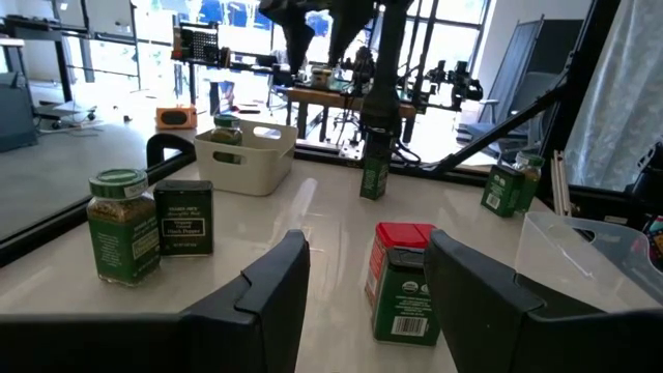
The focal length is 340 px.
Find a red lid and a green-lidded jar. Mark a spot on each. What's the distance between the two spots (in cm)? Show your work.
Red lid: at (406, 234), depth ≈ 32.4 cm
Green-lidded jar: at (120, 206), depth ≈ 33.2 cm
Gap in the image plane ≈ 28.4 cm
Depth gap = 33.2 - 32.4 = 0.8 cm
Straight-line distance = sqrt(gap in the image plane^2 + depth gap^2) = sqrt(28.4^2 + 0.8^2) = 28.4 cm
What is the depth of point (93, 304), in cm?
33.7
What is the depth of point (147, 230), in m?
0.365
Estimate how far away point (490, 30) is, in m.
3.720
